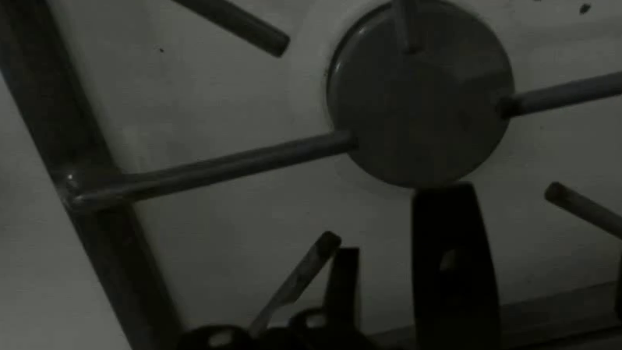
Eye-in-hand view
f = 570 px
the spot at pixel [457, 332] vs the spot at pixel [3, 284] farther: the spot at pixel [3, 284]
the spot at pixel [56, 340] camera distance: 252 millimetres
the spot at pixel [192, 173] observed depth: 195 millimetres
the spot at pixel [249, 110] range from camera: 222 millimetres
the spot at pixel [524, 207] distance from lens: 230 millimetres
